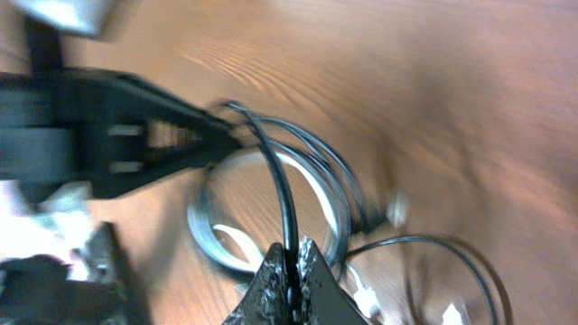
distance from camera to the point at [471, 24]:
13.8 inches.
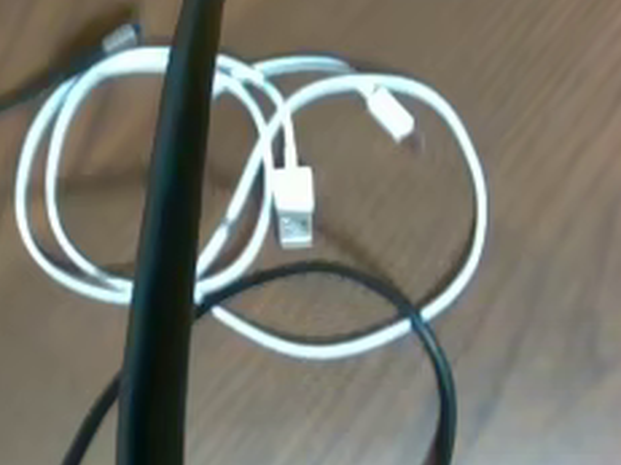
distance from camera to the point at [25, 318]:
12.4 inches.
